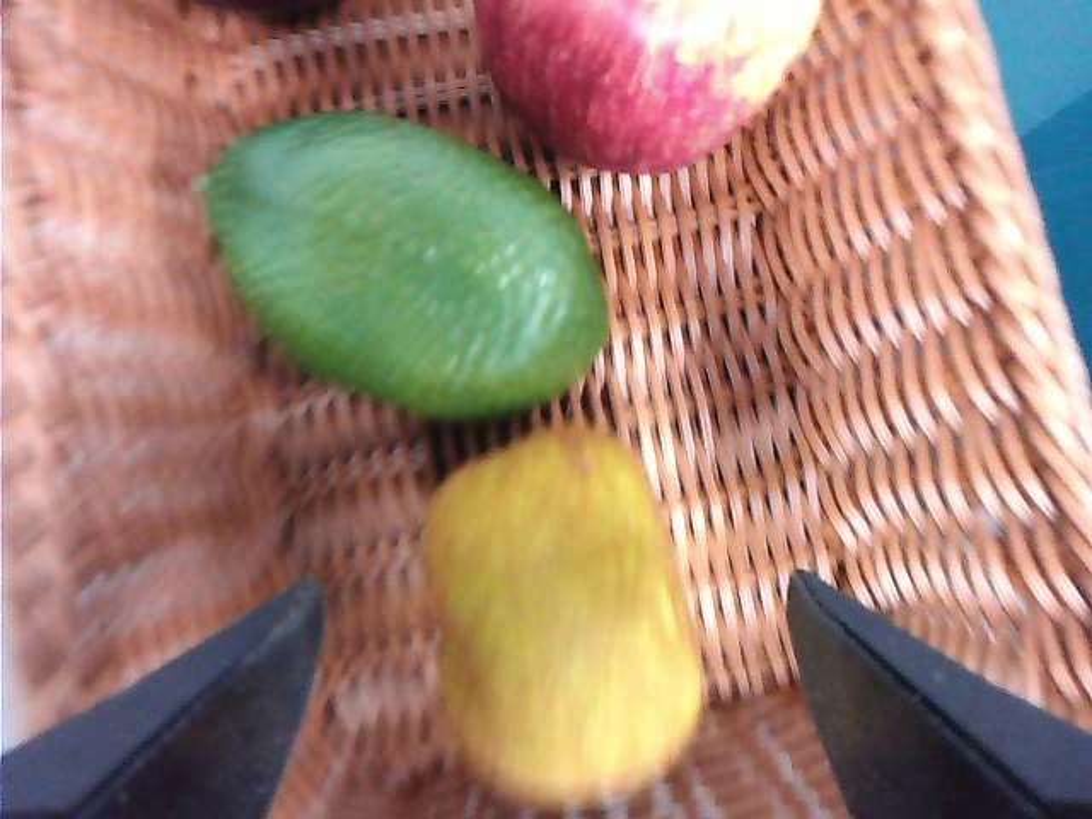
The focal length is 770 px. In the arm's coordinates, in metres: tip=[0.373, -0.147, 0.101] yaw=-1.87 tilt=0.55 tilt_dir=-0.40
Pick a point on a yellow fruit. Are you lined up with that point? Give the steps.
Yellow fruit: pixel (563, 632)
Spot straight below the gripper: (558, 591)
Error right in the picture ≈ 0.001 m
Error up in the picture ≈ -0.007 m
Picture right, in the arm's axes = (cos(yaw), sin(yaw)) = (cos(-1.87), sin(-1.87)) = (-0.295, -0.956)
Picture up, in the arm's axes = (-sin(yaw), cos(yaw)) = (0.956, -0.295)
Move = error right × picture right + error up × picture up = 0.001 × (-0.295, -0.956) + (-0.007) × (0.956, -0.295) = (-0.007, 0.001) m
New position = tip + move = (0.373, -0.147) + (-0.007, 0.001) = (0.366, -0.146) m
Distance to move = √((-0.007)² + 0.001²) = 0.007 m
Lined up (within 0.02 m)? 0.007 < 0.02, so yes
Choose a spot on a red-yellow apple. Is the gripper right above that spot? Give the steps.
Red-yellow apple: pixel (640, 67)
Spot straight below the gripper: (558, 591)
Error right in the picture ≈ 0.015 m
Error up in the picture ≈ 0.097 m
Picture right, in the arm's axes = (cos(yaw), sin(yaw)) = (cos(-1.87), sin(-1.87)) = (-0.295, -0.956)
Picture up, in the arm's axes = (-sin(yaw), cos(yaw)) = (0.956, -0.295)
Move = error right × picture right + error up × picture up = 0.015 × (-0.295, -0.956) + 0.097 × (0.956, -0.295) = (0.088, -0.043) m
New position = tip + move = (0.373, -0.147) + (0.088, -0.043) = (0.461, -0.190) m
Distance to move = √(0.088² + (-0.043)²) = 0.098 m
Lined up (within 0.02 m)? 0.098 ≥ 0.02, so no
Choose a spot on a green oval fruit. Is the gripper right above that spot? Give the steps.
Green oval fruit: pixel (410, 267)
Spot straight below the gripper: (558, 591)
Error right in the picture ≈ -0.027 m
Error up in the picture ≈ 0.060 m
Picture right, in the arm's axes = (cos(yaw), sin(yaw)) = (cos(-1.87), sin(-1.87)) = (-0.295, -0.956)
Picture up, in the arm's axes = (-sin(yaw), cos(yaw)) = (0.956, -0.295)
Move = error right × picture right + error up × picture up = -0.027 × (-0.295, -0.956) + 0.060 × (0.956, -0.295) = (0.065, 0.008) m
New position = tip + move = (0.373, -0.147) + (0.065, 0.008) = (0.438, -0.139) m
Distance to move = √(0.065² + 0.008²) = 0.065 m
Lined up (within 0.02 m)? 0.065 ≥ 0.02, so no
